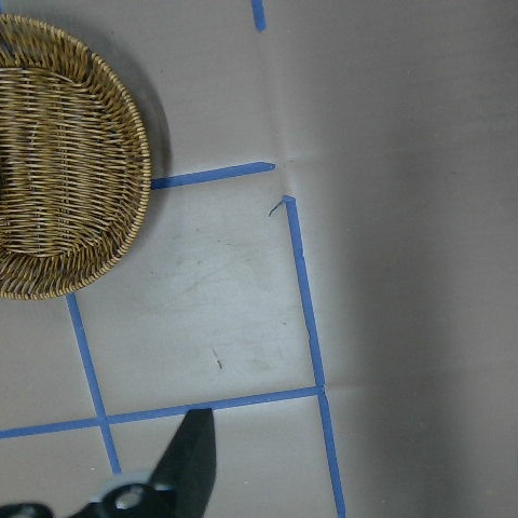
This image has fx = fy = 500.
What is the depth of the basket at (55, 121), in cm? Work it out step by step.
Physical size ≈ 23.4 cm
Opposite edges: (59, 29), (59, 295)
Size in pixels = 295 - 29 = 266 px
Depth = focal length * physical size / size in pixels = 500 * 23.4 / 266 = 44.0 cm
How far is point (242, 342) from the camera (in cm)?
52.0
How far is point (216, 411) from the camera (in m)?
0.536
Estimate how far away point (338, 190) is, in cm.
48.5
